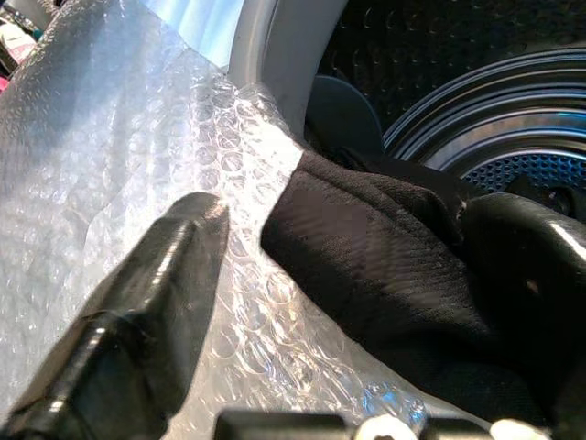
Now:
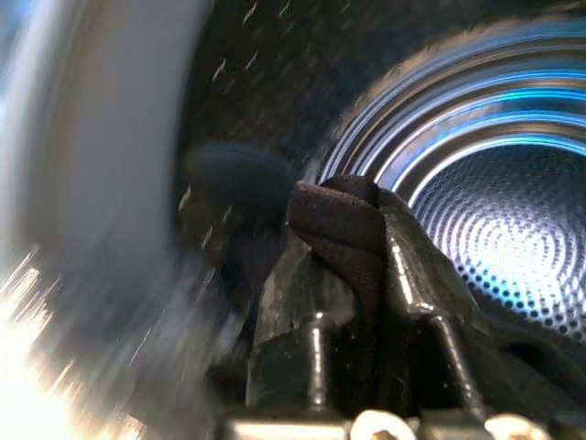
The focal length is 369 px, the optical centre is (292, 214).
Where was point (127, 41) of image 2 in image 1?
out of view
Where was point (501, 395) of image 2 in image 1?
on the gripper
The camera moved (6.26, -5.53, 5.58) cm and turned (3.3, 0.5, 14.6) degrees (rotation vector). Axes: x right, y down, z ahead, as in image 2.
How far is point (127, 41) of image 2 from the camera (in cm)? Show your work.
Same point in image 1: out of view, so can't triangulate
Estimated depth ~ 18.7 cm
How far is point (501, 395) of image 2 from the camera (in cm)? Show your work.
Same point in image 1: it moves with the camera, so can't triangulate
Estimated depth ~ 6.7 cm
